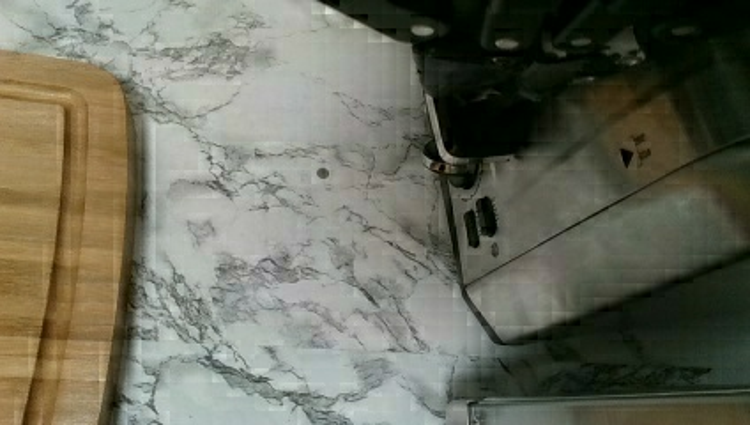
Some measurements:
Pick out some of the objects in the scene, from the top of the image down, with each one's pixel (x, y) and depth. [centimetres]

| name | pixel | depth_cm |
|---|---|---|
| wooden cutting board | [66, 186] | 22.9 |
| silver metal appliance | [628, 186] | 14.3 |

